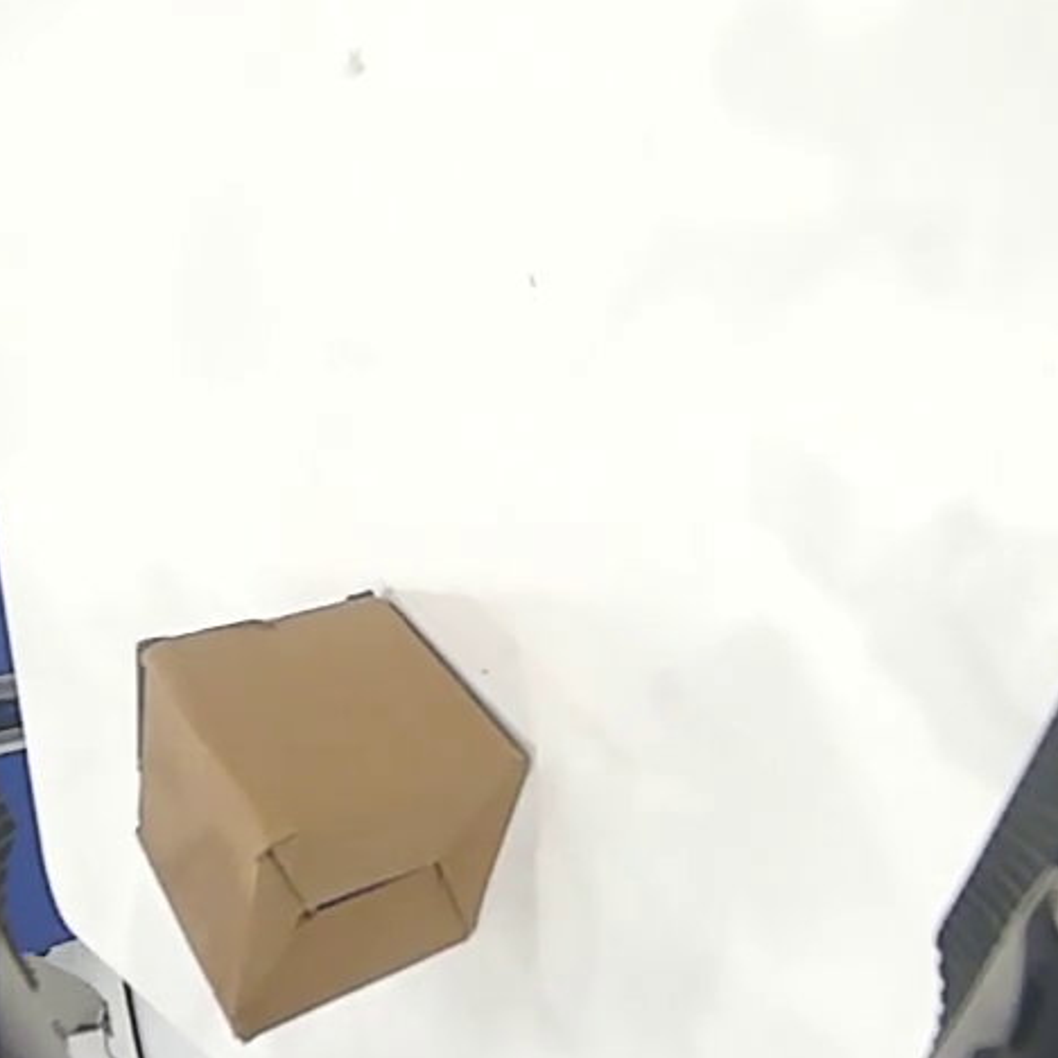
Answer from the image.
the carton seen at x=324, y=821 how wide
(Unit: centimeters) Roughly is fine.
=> 11
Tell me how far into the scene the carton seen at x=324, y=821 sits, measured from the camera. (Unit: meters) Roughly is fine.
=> 0.27
